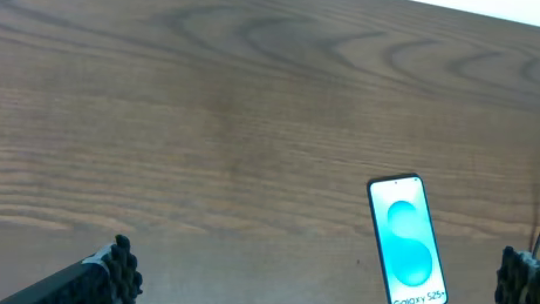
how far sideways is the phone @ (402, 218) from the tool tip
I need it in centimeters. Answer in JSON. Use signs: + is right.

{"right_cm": 10.1}

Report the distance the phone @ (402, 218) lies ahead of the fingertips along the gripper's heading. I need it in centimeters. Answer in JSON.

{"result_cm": 30.9}

